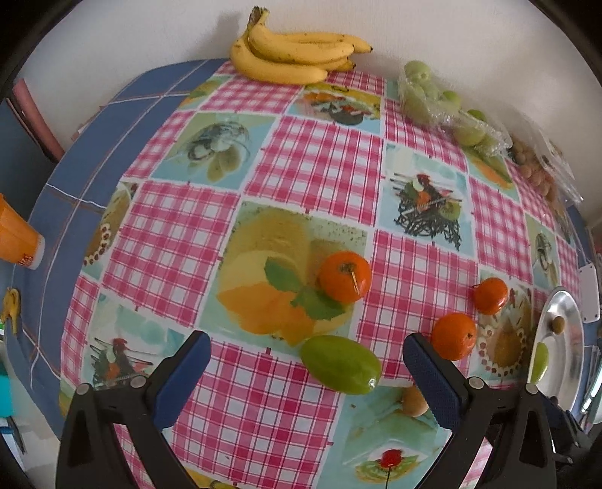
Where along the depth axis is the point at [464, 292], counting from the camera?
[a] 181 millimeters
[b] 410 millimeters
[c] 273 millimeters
[a] 181 millimeters
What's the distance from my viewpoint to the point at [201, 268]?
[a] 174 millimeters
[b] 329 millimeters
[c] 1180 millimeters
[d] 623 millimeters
[a] 174 millimeters
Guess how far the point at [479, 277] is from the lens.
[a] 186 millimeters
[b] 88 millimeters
[a] 186 millimeters
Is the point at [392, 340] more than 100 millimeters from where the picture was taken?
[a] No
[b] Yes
[b] Yes
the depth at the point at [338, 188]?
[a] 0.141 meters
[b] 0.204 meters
[b] 0.204 meters
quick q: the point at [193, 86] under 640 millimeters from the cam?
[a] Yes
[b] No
[a] Yes
